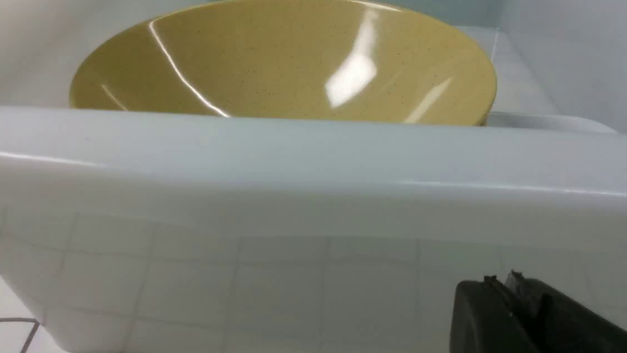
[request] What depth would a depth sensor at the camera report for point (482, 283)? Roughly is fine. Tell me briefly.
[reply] It's roughly 4 in from the lens.
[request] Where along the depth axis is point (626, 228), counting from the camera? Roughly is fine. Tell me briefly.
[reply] Roughly 5 in from the viewpoint.
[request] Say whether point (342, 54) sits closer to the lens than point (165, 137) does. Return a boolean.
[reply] False
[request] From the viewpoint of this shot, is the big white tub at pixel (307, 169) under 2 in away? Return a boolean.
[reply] False
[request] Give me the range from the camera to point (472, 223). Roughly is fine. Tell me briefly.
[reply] About 5 in.
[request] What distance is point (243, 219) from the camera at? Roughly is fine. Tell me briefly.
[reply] It's roughly 5 in from the lens.
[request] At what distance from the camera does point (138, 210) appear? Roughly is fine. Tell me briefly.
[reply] Around 5 in.
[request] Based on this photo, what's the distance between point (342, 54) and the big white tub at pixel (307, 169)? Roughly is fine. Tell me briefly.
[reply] It's about 10 in.
